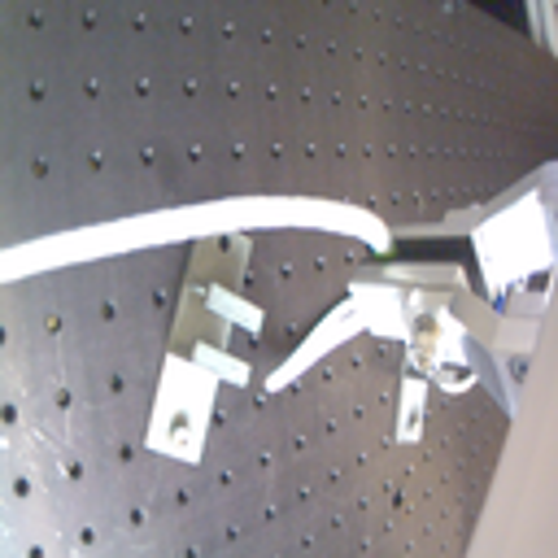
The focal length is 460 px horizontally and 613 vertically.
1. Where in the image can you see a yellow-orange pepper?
can't see any yellow-orange pepper
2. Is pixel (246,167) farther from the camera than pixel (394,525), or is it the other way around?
pixel (394,525)
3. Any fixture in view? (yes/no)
yes
